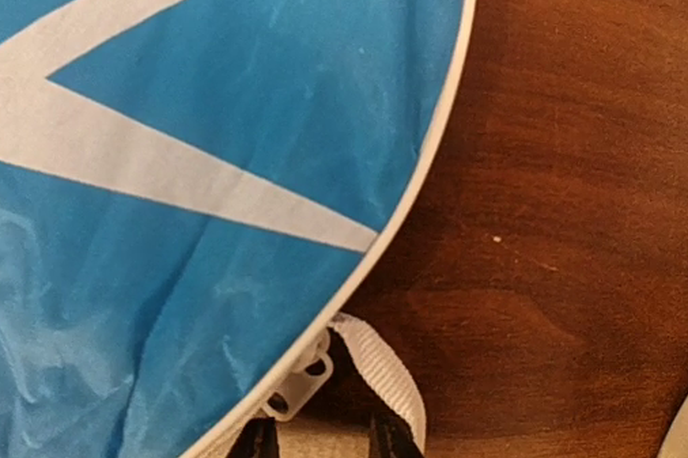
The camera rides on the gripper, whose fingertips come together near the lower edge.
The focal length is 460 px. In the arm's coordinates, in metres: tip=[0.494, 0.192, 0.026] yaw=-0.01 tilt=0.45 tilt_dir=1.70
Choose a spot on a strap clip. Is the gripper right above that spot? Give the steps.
Strap clip: pixel (307, 378)
Spot straight below the gripper: (325, 420)
Offset right in the picture ~ -0.004 m
Offset up in the picture ~ 0.012 m
Picture right, in the arm's axes = (cos(yaw), sin(yaw)) = (cos(-0.01), sin(-0.01)) = (1.000, -0.010)
Picture up, in the arm's axes = (-sin(yaw), cos(yaw)) = (0.010, 1.000)
Move = offset right * picture right + offset up * picture up = -0.004 * (1.000, -0.010) + 0.012 * (0.010, 1.000) = (-0.004, 0.012) m
Goal = tip + move = (0.494, 0.192) + (-0.004, 0.012) = (0.490, 0.204) m
Length of the move = sqrt((-0.004)**2 + 0.012**2) = 0.013 m
Lined up (within 0.02 m)? 0.013 < 0.02, so yes
